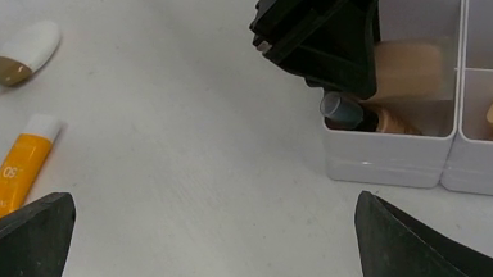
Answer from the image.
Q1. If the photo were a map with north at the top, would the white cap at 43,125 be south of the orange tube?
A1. No

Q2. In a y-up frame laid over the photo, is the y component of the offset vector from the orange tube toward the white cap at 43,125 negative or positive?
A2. Positive

